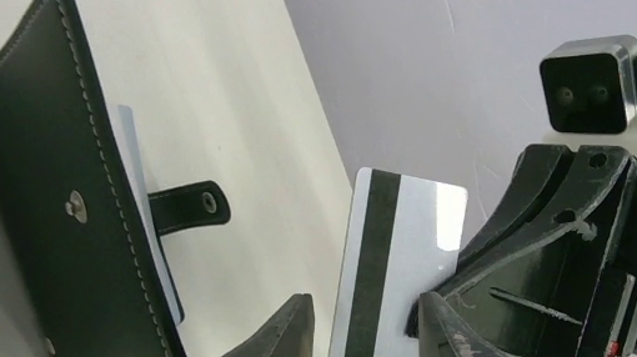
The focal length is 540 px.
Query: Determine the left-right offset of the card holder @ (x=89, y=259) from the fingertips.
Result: Left by 7.5cm
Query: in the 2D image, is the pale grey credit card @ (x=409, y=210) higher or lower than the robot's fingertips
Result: Higher
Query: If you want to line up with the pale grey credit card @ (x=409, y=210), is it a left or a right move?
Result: Right
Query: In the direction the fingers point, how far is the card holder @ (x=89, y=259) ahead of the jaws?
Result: Approx. 0.8cm
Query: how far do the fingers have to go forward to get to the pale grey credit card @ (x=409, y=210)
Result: Approx. 3.9cm
